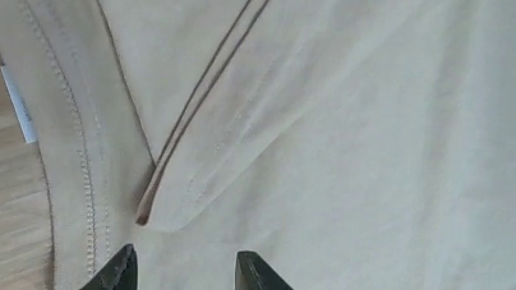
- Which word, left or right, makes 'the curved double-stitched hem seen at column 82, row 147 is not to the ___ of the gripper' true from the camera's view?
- right
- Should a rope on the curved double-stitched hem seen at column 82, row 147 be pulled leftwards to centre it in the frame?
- no
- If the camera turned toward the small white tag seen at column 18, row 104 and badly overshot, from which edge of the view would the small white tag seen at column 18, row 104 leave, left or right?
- right
